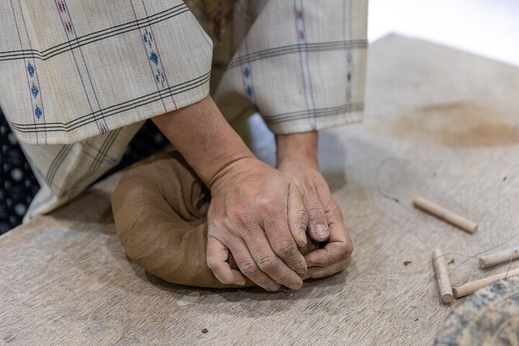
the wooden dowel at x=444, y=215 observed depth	115 centimeters
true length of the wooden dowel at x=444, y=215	9 centimeters
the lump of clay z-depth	107 centimeters
